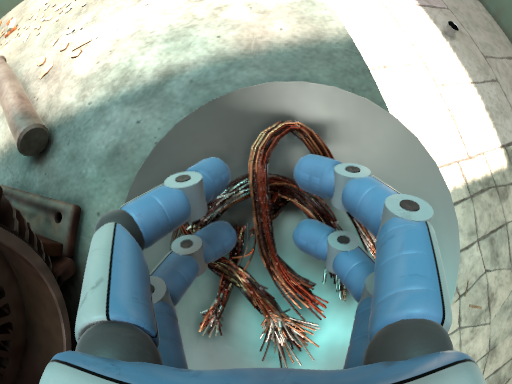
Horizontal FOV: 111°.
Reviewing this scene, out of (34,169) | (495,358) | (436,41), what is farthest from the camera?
(436,41)

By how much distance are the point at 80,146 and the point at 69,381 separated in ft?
0.745

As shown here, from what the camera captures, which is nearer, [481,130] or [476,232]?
[476,232]

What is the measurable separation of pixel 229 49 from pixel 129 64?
0.323 feet

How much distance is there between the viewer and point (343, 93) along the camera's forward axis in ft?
0.499

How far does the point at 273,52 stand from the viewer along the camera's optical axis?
0.206 metres

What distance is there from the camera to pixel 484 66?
1094 mm

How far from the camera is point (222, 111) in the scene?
6.27 inches

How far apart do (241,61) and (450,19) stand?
1.974 m

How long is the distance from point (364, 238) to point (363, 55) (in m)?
1.292

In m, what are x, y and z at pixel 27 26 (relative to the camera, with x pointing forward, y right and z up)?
(0.257, -0.381, 0.276)

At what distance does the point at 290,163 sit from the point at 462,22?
82.71 inches

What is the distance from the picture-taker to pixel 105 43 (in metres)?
0.223

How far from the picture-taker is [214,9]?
222 mm

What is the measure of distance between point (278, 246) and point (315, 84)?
10.8 cm

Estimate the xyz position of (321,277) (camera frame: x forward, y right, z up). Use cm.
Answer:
(16.7, 4.4, -5.7)

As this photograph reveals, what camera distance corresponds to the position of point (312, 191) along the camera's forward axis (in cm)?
11.8

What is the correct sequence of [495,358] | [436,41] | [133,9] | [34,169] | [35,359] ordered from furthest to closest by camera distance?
[436,41] > [495,358] > [133,9] > [34,169] > [35,359]

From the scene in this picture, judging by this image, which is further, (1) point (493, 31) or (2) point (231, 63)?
(1) point (493, 31)

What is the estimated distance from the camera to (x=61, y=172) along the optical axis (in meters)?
0.194

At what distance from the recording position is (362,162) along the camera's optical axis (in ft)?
0.561

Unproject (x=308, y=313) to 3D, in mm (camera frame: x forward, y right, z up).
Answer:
(162, 35, -82)

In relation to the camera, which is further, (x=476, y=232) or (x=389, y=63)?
(x=389, y=63)
